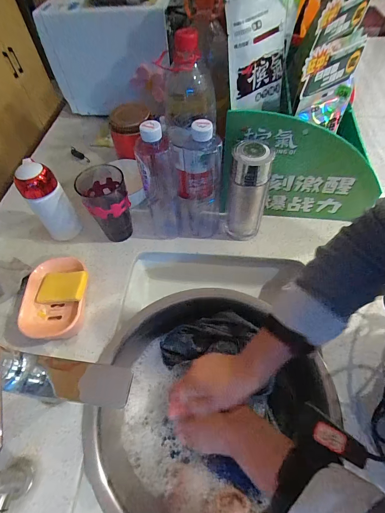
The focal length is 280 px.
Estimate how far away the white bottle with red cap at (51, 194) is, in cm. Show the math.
Edges: (21, 162), (76, 236)
Real span ≈ 17.6 cm
Apparent span = √((76 − 21)² + (236 − 162)²) = 92 px
Depth = focal length × real span ÷ apparent span = 280 × 17.6 ÷ 92 = 53.6 cm
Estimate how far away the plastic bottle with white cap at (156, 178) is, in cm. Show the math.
Edges: (144, 121), (175, 237)
Real span ≈ 21.7 cm
Apparent span = √((175 − 144)² + (237 − 121)²) = 120 px
Depth = focal length × real span ÷ apparent span = 280 × 21.7 ÷ 120 = 50.6 cm
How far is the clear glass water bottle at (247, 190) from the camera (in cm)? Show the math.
Edges: (256, 140), (236, 239)
Real span ≈ 18.7 cm
Apparent span = √((256 − 236)² + (239 − 140)²) = 101 px
Depth = focal length × real span ÷ apparent span = 280 × 18.7 ÷ 101 = 51.8 cm
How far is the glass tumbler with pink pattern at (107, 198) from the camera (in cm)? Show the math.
Edges: (88, 167), (130, 237)
Real span ≈ 15.8 cm
Apparent span = √((130 − 88)² + (237 − 167)²) = 82 px
Depth = focal length × real span ÷ apparent span = 280 × 15.8 ÷ 82 = 54.0 cm
